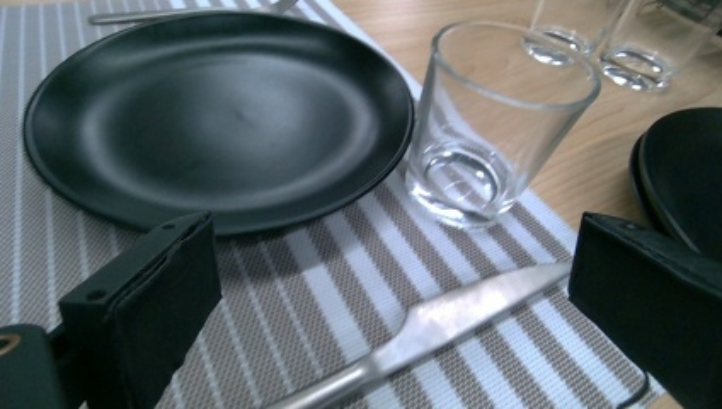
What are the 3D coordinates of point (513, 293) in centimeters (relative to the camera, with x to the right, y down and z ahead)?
(7.4, 4.4, 17.9)

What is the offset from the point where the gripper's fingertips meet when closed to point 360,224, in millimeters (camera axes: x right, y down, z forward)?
(-10, 3, 86)

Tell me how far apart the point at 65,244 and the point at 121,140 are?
0.214ft

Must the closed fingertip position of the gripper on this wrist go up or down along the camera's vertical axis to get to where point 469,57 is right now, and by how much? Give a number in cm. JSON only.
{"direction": "up", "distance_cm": 8.4}

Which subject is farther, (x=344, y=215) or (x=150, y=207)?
(x=344, y=215)

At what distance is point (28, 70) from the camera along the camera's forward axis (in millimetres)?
256

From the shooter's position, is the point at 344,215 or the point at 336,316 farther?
the point at 344,215

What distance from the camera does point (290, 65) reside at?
0.28 meters

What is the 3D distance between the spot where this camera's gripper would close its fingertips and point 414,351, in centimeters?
7.0

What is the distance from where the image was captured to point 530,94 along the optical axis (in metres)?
0.19

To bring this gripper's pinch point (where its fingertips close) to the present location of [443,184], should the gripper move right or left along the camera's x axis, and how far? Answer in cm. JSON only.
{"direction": "right", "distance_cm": 3.3}

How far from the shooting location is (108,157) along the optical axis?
197 millimetres

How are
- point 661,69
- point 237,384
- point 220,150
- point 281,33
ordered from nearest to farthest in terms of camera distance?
point 237,384 → point 220,150 → point 281,33 → point 661,69

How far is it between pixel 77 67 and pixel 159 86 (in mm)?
44

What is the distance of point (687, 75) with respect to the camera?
359 millimetres

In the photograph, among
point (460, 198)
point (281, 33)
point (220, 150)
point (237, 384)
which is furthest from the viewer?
point (281, 33)

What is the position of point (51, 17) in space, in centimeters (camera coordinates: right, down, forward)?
(-25.5, -15.4, 30.4)

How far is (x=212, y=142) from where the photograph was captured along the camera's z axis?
22.0cm

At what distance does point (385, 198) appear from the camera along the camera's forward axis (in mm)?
214

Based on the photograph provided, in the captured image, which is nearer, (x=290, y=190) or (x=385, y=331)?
(x=385, y=331)

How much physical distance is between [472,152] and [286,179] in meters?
0.10

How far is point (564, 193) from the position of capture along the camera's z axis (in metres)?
0.23

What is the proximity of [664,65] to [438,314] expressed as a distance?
0.32 metres

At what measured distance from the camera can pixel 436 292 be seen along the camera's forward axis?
17.9cm

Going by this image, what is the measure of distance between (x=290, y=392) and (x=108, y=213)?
105 mm

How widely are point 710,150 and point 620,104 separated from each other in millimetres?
82

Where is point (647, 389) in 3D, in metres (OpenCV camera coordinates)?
(0.125, 0.080, 0.159)
